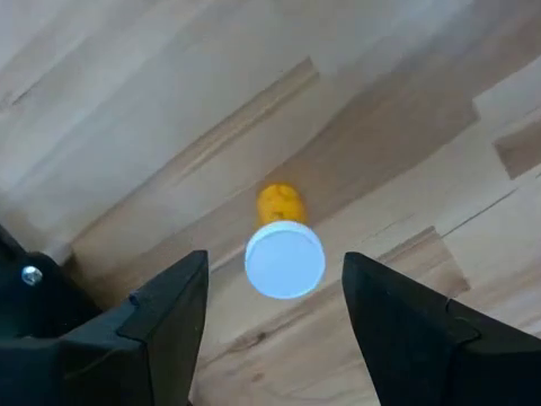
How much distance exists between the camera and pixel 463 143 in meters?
0.164

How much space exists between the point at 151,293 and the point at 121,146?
0.106 metres

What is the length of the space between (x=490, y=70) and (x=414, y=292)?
0.120 m

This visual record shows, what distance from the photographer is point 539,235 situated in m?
0.179

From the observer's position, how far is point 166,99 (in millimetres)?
154

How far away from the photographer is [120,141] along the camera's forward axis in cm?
15.9

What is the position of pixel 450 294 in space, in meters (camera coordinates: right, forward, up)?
(0.090, 0.188, -0.046)

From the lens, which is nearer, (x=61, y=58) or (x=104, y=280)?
(x=61, y=58)

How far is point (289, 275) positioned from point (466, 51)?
4.61 inches

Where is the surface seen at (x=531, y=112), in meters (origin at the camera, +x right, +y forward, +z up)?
(0.110, 0.160, 0.038)

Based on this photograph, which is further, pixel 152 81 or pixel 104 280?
pixel 104 280

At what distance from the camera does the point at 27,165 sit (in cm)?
16.1

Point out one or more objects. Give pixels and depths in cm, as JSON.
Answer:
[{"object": "upright yellow bottle", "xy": [283, 250], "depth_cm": 11.5}]

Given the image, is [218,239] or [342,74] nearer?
[342,74]

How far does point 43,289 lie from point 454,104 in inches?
7.77

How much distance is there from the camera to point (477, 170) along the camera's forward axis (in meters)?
0.168

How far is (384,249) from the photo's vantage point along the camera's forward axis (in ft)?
0.589

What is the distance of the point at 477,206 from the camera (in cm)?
17.3
